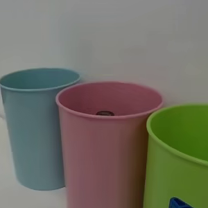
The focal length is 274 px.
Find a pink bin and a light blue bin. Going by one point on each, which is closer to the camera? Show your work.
Pink bin: pixel (107, 164), depth ≈ 38.9 cm
Light blue bin: pixel (37, 129), depth ≈ 50.2 cm
Compare the depths: 38.9 < 50.2
Closer to the camera: pink bin
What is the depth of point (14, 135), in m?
0.533
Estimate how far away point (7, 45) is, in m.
0.750
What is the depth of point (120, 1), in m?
0.456
